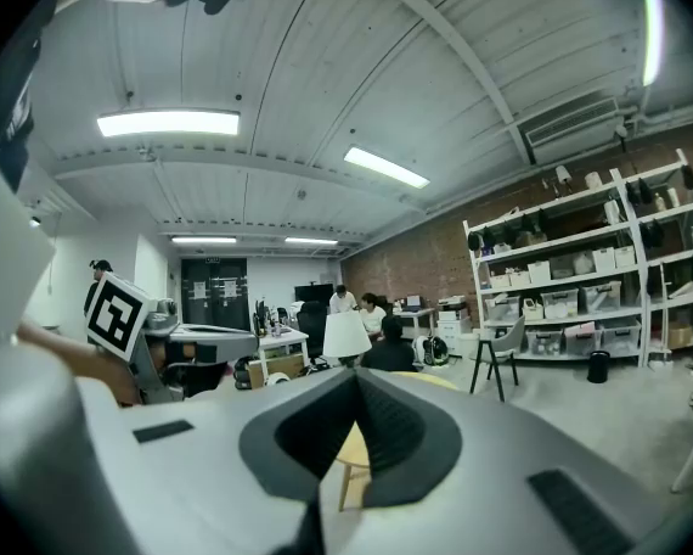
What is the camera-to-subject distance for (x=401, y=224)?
3.981 m

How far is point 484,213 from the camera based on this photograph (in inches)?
97.32

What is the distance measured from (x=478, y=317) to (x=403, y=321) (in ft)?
5.826

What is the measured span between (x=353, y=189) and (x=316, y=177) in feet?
1.855

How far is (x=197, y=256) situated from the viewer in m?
4.027

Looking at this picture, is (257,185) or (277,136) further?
(257,185)

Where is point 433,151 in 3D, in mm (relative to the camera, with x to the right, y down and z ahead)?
(1136, -1685, 2012)

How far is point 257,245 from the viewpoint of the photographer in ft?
14.170

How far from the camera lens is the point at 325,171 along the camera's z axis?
2.299m

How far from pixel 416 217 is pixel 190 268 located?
5710 mm

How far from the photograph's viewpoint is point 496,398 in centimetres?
122.6

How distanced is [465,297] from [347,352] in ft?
9.715

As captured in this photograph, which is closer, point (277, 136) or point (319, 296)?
point (277, 136)

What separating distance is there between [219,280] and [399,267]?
4.644 metres

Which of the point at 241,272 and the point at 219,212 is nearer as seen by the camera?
the point at 219,212

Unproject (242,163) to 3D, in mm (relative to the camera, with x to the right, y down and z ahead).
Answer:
(-1184, -1277, 1743)

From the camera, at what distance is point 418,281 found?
12.136 feet

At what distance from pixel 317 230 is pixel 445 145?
3.250 metres

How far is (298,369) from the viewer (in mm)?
2093

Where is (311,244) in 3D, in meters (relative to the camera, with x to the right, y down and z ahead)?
(-0.933, -0.898, 4.858)

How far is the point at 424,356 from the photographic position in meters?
2.505

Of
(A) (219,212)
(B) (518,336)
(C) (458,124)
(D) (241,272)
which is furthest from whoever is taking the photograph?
(D) (241,272)

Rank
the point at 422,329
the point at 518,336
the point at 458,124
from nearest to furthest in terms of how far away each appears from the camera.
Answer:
the point at 518,336, the point at 458,124, the point at 422,329
